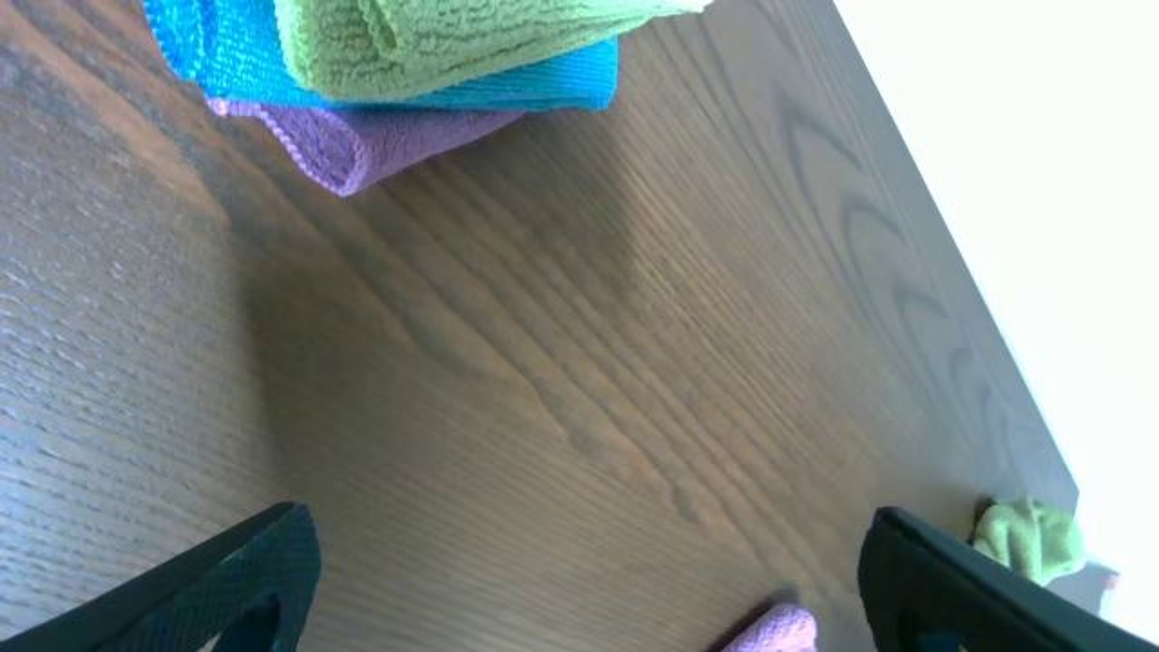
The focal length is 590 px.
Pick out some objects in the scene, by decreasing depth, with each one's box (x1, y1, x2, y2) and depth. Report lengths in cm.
1. green towel: [972, 498, 1087, 585], 56.5 cm
2. purple towel: [208, 100, 522, 196], 18.4 cm
3. blue towel: [143, 0, 618, 110], 13.2 cm
4. green towel: [275, 0, 712, 100], 13.1 cm

